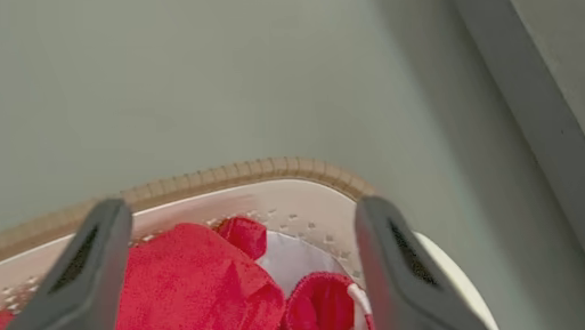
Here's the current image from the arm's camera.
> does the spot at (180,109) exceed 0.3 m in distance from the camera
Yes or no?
yes
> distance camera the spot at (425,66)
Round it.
about 57 cm
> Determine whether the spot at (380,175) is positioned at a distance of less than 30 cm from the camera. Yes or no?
no
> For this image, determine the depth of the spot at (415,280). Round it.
about 9 cm
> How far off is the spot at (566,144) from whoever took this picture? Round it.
about 47 cm
